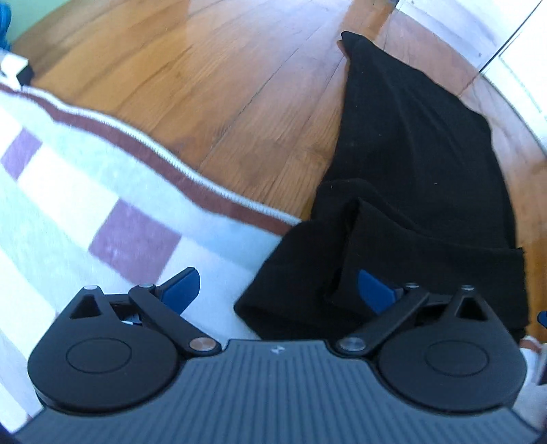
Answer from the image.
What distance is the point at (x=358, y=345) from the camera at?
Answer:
Around 64mm
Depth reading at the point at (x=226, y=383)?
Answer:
Around 50mm
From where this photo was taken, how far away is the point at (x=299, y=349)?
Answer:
Around 64mm
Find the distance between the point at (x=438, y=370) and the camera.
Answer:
Around 46mm
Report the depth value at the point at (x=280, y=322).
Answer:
Around 184mm
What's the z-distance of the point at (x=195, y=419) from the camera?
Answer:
Around 40mm
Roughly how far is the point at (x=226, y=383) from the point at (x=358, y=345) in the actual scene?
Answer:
Around 37mm
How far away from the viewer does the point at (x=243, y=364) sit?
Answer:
Around 57mm
